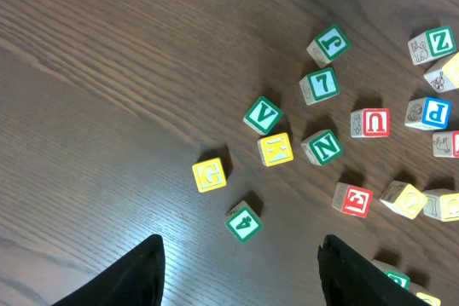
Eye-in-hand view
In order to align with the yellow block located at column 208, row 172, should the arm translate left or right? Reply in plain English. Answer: Relative to my fingers, the yellow block located at column 208, row 172 is on my left.
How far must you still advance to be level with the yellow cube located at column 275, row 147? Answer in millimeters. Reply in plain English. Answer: Counting only the direction the gripper points, the yellow cube located at column 275, row 147 is ahead of the jaw tips by 195mm.
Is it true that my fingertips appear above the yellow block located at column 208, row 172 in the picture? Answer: No.
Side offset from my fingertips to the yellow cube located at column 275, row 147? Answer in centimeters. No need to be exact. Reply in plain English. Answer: The horizontal offset in the image from the tool tip to the yellow cube located at column 275, row 147 is 4cm to the right.
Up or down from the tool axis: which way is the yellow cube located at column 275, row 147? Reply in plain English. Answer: In the end effector's frame, the vertical direction toward the yellow cube located at column 275, row 147 is down.
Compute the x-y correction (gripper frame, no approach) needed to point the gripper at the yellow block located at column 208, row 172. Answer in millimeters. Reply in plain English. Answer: Aligning the claw with the yellow block located at column 208, row 172 in the gripper's own frame takes 32mm to the left and 74mm down.
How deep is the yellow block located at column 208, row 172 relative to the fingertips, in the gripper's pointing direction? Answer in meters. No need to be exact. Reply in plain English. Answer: Projected onto the approach axis, the distance from the fingertips to the yellow block located at column 208, row 172 comes to 0.18m.
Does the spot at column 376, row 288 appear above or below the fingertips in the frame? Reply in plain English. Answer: The spot at column 376, row 288 appears below the fingertips in the frame.
